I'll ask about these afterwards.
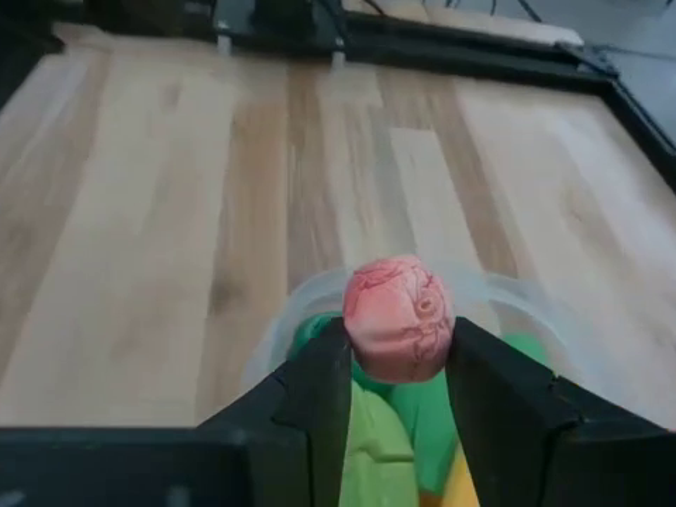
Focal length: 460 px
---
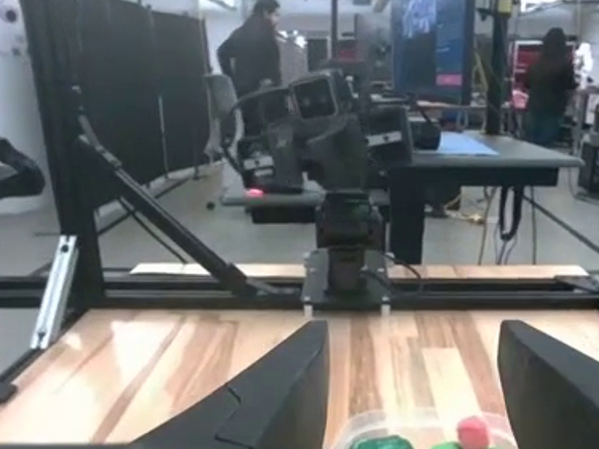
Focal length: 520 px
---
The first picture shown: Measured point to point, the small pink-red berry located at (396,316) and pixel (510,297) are seventeen centimetres apart.
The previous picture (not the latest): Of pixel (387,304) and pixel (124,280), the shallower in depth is pixel (387,304).
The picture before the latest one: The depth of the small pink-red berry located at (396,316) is nine centimetres.
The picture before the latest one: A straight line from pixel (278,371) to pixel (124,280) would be twenty-one centimetres long.
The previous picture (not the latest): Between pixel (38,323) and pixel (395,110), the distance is thirty-two centimetres.
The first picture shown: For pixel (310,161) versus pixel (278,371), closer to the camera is pixel (278,371).
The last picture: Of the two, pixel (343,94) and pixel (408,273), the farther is pixel (408,273).
